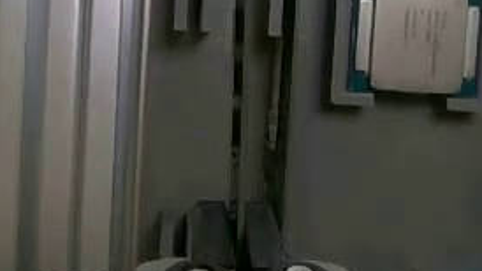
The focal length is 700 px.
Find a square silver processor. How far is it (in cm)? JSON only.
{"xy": [419, 32], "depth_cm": 27.3}
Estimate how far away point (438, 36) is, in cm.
27.3
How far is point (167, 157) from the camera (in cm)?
28.6
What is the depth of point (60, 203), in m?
0.29
